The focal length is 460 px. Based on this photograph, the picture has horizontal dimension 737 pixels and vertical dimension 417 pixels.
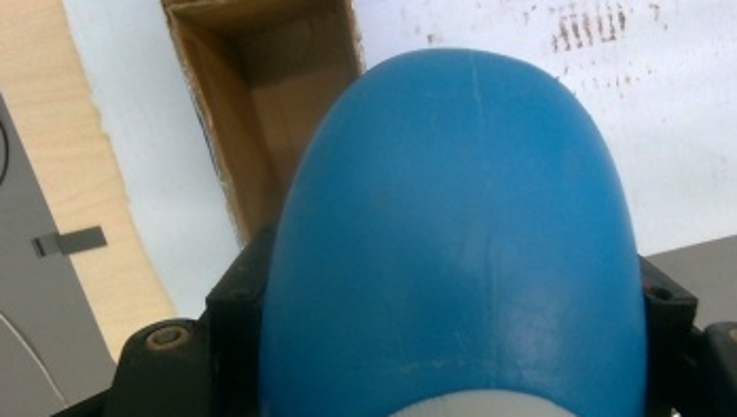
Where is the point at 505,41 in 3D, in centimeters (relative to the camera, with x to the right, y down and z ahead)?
(12.8, -15.6, 42.9)

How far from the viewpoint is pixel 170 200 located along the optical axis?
45.6 centimetres

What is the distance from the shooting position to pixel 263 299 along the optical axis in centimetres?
7.9

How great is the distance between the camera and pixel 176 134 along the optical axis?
0.44 metres

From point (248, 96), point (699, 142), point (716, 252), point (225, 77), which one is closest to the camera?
point (225, 77)

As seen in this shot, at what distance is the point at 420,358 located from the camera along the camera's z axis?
61mm

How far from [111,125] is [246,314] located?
0.44 metres

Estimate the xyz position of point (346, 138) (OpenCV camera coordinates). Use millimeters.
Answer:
(-4, -12, 78)

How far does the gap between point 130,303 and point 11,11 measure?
0.29 meters

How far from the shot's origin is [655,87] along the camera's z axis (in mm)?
444

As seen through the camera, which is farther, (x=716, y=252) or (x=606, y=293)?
(x=716, y=252)

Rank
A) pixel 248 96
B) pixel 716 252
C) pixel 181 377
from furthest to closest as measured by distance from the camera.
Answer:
1. pixel 716 252
2. pixel 248 96
3. pixel 181 377

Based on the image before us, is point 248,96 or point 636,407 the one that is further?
point 248,96

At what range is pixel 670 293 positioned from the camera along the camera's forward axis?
0.08 m

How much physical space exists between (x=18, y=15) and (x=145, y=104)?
0.422 feet

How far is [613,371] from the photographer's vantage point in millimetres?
65

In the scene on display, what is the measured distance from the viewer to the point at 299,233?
0.07 meters

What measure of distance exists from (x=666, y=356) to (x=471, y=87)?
0.188 ft

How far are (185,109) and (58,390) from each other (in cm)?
113.3

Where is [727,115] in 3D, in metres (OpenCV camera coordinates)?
(0.365, -0.095, 0.454)

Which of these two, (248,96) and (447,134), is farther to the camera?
(248,96)

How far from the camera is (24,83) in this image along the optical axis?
434 millimetres

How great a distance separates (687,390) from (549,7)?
1.409 feet
